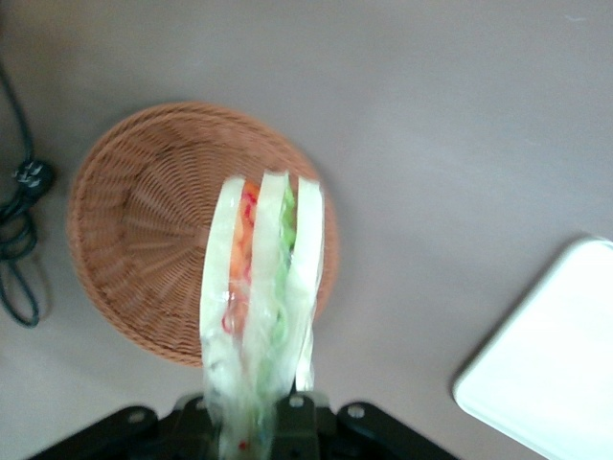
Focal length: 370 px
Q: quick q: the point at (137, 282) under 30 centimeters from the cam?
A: No
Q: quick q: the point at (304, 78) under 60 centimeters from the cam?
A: Yes
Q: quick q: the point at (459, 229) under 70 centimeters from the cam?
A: Yes
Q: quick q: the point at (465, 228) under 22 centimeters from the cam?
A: No
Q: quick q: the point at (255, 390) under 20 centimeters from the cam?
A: Yes
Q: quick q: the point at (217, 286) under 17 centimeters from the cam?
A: Yes
